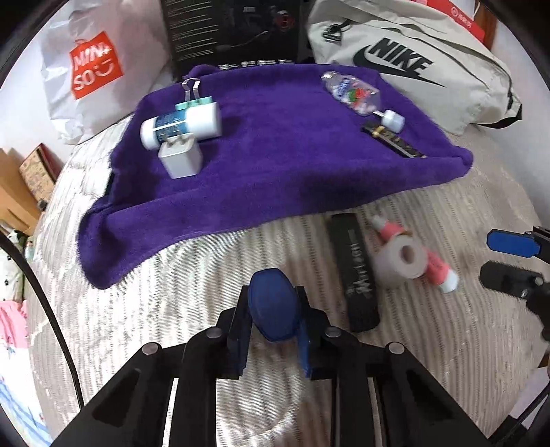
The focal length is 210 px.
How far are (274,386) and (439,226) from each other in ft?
0.607

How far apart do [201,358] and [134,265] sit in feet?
0.360

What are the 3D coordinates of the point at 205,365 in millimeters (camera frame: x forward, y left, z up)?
(61, 23, -44)

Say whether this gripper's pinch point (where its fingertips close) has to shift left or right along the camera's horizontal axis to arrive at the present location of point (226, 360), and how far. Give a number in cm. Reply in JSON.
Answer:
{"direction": "left", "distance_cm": 1.7}

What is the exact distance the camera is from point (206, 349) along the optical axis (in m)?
0.069

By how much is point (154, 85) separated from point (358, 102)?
1.001ft

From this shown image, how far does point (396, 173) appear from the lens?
5.19 inches

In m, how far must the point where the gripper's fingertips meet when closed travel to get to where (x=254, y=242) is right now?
0.037

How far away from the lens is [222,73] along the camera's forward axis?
20.5 cm

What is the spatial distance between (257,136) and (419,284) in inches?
7.48

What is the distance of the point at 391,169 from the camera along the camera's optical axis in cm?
12.8

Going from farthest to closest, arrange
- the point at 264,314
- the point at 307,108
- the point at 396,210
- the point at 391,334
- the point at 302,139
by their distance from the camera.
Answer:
the point at 307,108
the point at 302,139
the point at 396,210
the point at 391,334
the point at 264,314

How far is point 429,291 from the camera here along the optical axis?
123 mm

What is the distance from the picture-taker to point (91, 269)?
0.109m

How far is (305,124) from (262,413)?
24.8 cm

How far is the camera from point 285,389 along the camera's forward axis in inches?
4.04

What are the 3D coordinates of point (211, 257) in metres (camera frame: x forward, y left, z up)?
(0.141, 0.041, -0.013)

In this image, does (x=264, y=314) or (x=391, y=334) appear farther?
(x=391, y=334)

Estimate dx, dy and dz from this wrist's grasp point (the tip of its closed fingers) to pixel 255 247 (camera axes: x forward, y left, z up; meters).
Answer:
(0.013, 0.011, 0.029)

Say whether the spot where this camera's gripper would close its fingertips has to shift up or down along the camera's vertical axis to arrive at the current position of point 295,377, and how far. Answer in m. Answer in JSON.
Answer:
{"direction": "down", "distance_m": 0.048}

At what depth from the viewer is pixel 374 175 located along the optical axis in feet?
0.423

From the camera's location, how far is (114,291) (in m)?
0.130

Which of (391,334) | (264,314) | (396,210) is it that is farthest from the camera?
(396,210)

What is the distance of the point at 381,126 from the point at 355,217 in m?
0.131

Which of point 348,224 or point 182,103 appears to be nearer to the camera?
point 348,224

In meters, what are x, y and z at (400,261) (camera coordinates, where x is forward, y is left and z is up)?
(0.105, -0.074, -0.013)

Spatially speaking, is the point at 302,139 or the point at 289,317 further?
the point at 302,139
